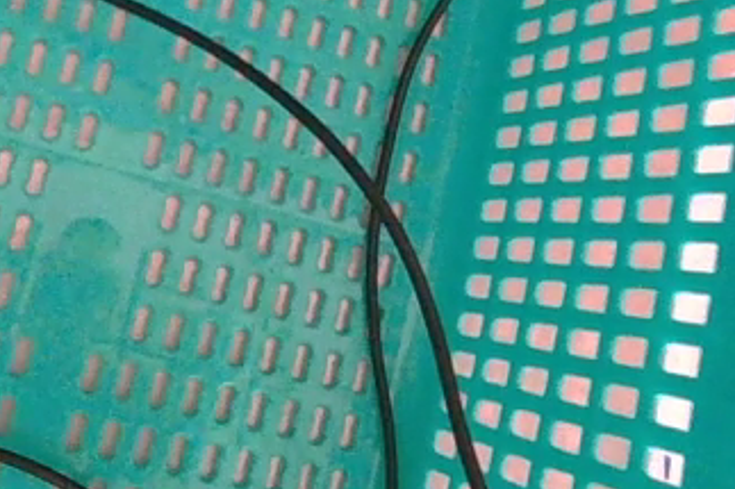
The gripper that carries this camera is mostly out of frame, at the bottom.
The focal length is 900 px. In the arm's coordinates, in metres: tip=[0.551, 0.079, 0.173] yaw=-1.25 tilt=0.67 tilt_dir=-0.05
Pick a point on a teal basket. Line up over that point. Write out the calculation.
Teal basket: at (654, 180)
Spot straight below the gripper: (151, 381)
Offset right in the image ≈ 0.103 m
Offset up in the image ≈ 0.045 m
Image right, in the arm's axes = (cos(yaw), sin(yaw)) = (cos(-1.25), sin(-1.25)) = (0.315, -0.949)
Image up, in the arm's axes = (-sin(yaw), cos(yaw)) = (0.949, 0.315)
Move = offset right × image right + offset up × image up = 0.103 × (0.315, -0.949) + 0.045 × (0.949, 0.315) = (0.075, -0.084) m
Target = tip + move = (0.551, 0.079) + (0.075, -0.084) = (0.626, -0.005) m
Distance to move = √(0.075² + (-0.084)²) = 0.113 m
Lined up before moving (within 0.02 m)? 0.113 ≥ 0.02, so no
